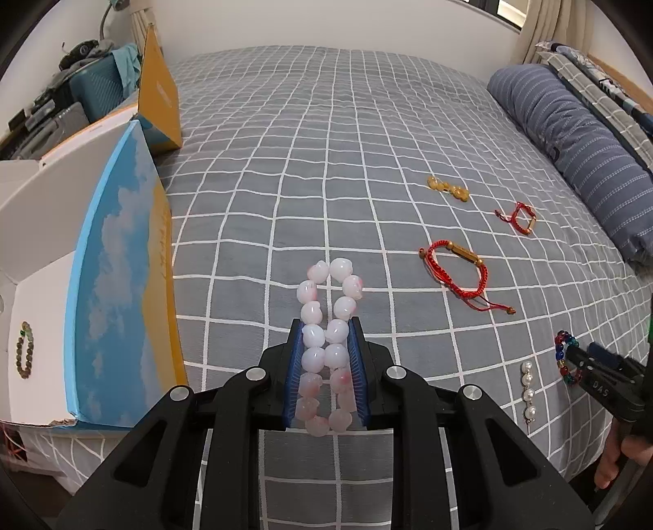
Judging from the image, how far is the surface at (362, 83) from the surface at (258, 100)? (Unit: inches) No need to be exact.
12 inches

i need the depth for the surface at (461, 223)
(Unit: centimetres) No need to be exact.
25 centimetres

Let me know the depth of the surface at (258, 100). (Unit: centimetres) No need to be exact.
46 centimetres

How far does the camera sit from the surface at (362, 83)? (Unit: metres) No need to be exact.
0.57 metres

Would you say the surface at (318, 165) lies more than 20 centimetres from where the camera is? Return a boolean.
true

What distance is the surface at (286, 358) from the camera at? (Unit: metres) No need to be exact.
0.09 metres

